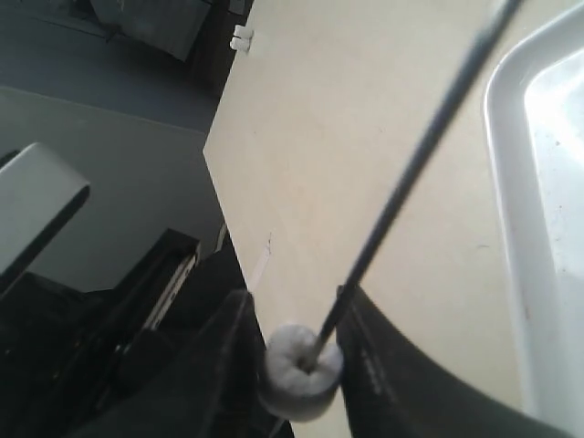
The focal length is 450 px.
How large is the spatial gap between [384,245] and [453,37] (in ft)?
0.469

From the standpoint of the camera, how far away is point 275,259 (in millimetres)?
465

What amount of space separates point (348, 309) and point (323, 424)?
0.274 metres

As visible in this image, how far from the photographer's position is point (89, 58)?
5.843 feet

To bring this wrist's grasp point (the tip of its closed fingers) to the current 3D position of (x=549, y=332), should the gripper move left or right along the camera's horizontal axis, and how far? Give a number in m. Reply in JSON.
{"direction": "right", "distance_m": 0.109}

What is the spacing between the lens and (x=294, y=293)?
0.415 m

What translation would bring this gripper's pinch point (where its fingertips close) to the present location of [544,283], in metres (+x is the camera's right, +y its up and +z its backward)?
(0.111, -0.003, -0.080)

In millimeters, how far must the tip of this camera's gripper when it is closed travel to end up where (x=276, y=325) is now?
329

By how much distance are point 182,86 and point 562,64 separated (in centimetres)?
175.8

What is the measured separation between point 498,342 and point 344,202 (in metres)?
0.173

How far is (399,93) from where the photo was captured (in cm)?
33.2

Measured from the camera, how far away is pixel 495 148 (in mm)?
231

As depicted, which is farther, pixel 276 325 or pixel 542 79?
pixel 276 325

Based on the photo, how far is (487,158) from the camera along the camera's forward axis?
24.7cm

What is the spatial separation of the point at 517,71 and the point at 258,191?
352mm

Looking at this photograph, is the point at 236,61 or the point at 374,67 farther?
the point at 236,61

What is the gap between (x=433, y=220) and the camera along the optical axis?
275 millimetres

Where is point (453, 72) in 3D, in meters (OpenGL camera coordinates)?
(0.103, 0.080, -0.285)

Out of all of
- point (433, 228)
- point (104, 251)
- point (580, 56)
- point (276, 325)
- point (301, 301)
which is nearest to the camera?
point (580, 56)

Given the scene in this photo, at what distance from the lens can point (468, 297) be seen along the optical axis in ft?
0.791

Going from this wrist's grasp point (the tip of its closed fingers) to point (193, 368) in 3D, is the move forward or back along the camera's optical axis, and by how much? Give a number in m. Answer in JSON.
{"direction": "back", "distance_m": 0.041}

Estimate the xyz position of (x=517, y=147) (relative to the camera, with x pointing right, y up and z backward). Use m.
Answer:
(0.113, 0.026, -0.226)

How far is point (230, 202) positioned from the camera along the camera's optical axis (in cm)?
63.3

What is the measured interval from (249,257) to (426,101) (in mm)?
297

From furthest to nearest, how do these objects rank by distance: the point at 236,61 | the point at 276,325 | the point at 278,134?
the point at 236,61 → the point at 278,134 → the point at 276,325

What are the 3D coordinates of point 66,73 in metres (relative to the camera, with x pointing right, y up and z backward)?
(-0.804, 0.454, -1.625)

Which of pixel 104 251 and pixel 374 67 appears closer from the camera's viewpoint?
pixel 374 67
